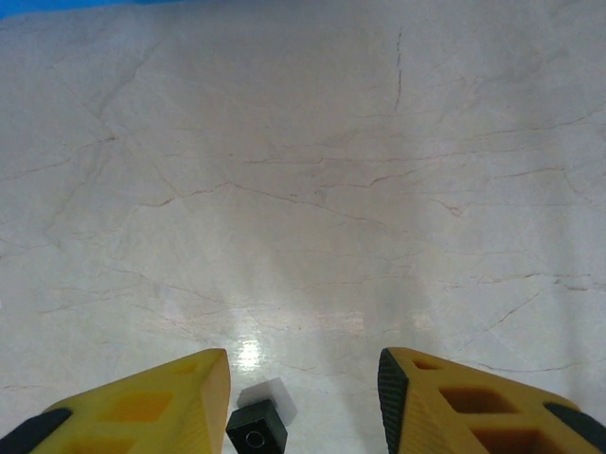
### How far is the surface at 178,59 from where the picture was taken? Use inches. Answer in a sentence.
The scene depth at the surface at 178,59 is 9 inches.

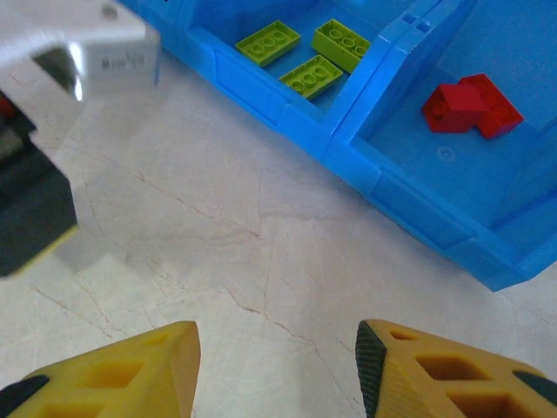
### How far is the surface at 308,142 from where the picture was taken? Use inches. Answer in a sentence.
The scene depth at the surface at 308,142 is 10 inches.

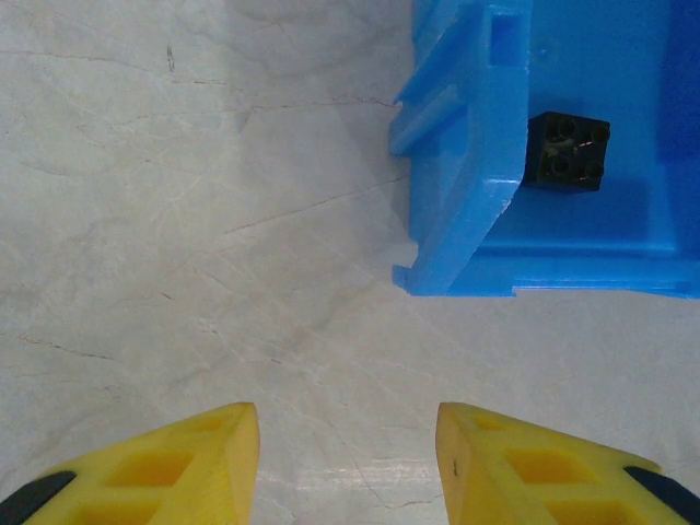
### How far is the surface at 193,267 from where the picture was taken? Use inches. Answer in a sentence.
The scene depth at the surface at 193,267 is 8 inches.

